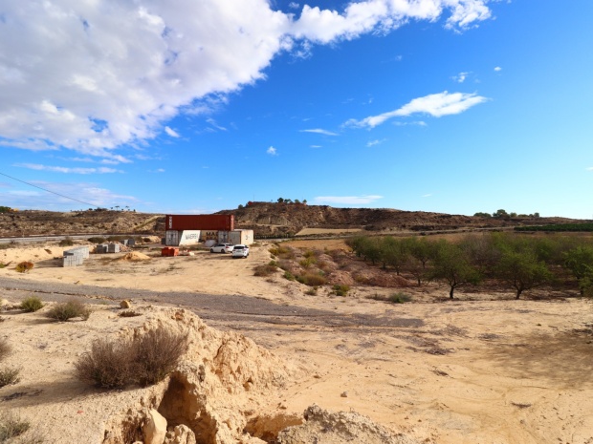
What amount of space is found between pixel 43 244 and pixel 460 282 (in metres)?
49.9

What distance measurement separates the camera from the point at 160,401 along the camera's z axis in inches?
241

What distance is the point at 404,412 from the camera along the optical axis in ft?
29.0

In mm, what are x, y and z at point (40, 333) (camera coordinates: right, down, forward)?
(-7172, 3151, 9399)

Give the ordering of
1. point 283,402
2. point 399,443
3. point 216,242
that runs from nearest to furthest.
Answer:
1. point 399,443
2. point 283,402
3. point 216,242

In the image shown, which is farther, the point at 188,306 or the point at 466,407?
the point at 188,306

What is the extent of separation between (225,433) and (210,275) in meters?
26.5

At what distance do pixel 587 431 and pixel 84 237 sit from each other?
7138 cm

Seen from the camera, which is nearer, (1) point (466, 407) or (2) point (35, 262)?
(1) point (466, 407)

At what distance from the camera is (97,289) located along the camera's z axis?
2267 centimetres

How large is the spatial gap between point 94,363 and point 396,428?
6476 mm

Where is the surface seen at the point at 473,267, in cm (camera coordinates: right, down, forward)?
(1788, 467, 3366)

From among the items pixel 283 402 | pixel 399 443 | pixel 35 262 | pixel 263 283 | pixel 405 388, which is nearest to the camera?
pixel 399 443

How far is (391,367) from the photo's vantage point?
12.4 meters

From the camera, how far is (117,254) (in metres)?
41.1

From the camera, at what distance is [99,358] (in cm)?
621

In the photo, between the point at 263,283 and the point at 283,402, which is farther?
the point at 263,283

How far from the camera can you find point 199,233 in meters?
60.7

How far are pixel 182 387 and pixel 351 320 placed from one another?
46.5 ft

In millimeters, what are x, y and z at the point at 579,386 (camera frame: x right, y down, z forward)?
(9442, 5512, 11144)

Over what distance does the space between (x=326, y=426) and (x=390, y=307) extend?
18.4 metres

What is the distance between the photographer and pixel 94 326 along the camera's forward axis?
33.4 feet

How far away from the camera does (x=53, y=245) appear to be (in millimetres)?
42617
